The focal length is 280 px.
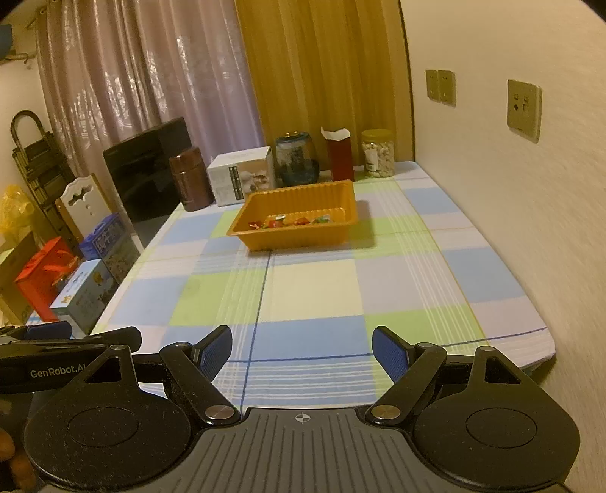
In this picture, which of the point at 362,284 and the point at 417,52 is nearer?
the point at 362,284

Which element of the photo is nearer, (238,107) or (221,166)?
(221,166)

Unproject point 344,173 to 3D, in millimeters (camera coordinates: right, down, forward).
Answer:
(124, -264, 803)

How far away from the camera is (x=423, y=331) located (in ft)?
1.236

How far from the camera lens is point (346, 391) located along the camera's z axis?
1.084ft

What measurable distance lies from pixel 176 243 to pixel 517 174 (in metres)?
0.795

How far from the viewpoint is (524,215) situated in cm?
36.4

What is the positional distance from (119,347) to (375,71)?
94.1cm

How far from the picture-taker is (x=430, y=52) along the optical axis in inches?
20.98

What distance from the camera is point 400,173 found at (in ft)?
2.724

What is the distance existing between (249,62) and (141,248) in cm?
95.7

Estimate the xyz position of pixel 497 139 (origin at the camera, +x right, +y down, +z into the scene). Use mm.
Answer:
(357, -227, 392)

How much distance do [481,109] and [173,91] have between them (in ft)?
5.718

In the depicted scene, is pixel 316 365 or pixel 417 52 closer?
pixel 316 365

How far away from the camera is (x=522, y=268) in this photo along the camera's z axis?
38.7 cm

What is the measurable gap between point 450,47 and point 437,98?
0.542 feet

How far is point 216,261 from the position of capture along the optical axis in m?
0.614

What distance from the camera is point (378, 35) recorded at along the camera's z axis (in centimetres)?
63.9

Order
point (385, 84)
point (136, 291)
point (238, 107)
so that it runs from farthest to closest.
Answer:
point (238, 107)
point (385, 84)
point (136, 291)

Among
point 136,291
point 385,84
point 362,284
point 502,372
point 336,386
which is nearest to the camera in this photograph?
point 502,372

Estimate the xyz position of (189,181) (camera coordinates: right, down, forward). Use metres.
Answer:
(-0.345, -0.253, 0.803)

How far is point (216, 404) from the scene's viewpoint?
0.197ft

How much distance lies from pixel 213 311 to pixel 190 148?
563mm
